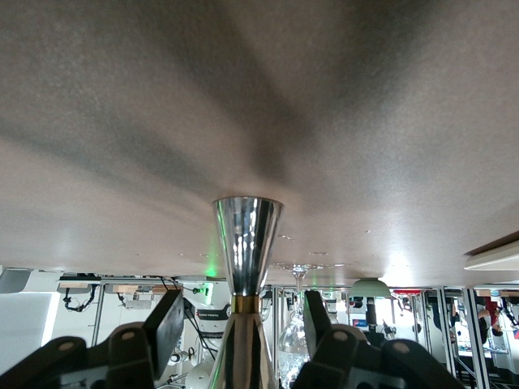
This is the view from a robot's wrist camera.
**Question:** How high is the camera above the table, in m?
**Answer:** 0.045 meters

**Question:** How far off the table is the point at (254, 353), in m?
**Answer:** 0.072 meters

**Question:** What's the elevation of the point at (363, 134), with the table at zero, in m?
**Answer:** 0.000 meters

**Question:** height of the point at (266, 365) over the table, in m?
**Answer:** 0.078 meters

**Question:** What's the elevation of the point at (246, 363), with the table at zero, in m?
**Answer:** 0.076 meters

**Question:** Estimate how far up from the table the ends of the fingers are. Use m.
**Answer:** 0.058 meters

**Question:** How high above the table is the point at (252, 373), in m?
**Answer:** 0.080 meters

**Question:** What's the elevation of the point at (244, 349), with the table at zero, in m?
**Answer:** 0.071 meters

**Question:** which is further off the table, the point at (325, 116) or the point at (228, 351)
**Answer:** The point at (228, 351)

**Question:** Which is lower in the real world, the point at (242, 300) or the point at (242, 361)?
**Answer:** The point at (242, 300)

